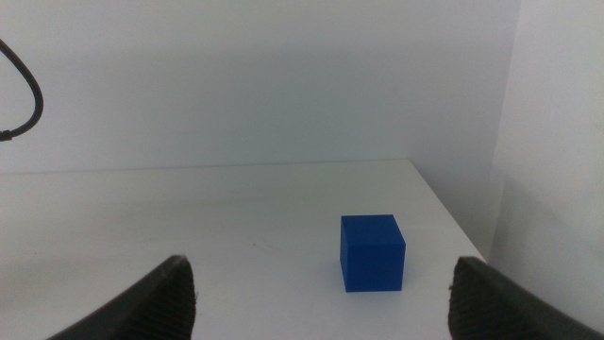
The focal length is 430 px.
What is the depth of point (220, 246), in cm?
45.5
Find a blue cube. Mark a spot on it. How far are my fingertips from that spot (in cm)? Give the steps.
Where the fingertips would meet: pixel (322, 287), depth ≈ 11.9 cm
Blue cube: pixel (372, 252), depth ≈ 36.3 cm
Forward = object depth - fingertip depth = 36.3 - 11.9 = 24.4 cm
Right of the fingertips ≈ 5.8 cm
Down from the fingertips ≈ 3.6 cm
Distance = √(forward² + right² + down²) = √(24.4² + 5.8² + 3.6²) = 25.3 cm
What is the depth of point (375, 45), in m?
0.60
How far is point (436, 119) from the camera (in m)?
0.65
